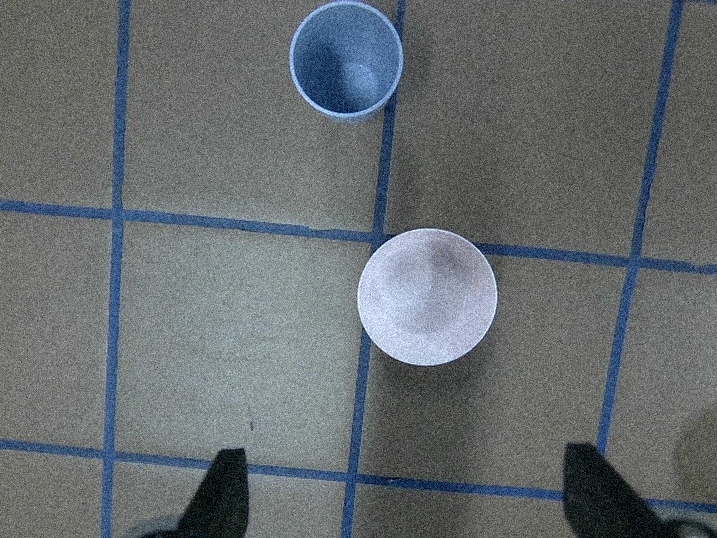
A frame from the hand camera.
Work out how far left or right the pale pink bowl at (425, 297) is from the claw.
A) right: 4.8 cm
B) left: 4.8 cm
A
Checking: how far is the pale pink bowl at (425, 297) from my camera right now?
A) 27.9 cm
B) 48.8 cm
B
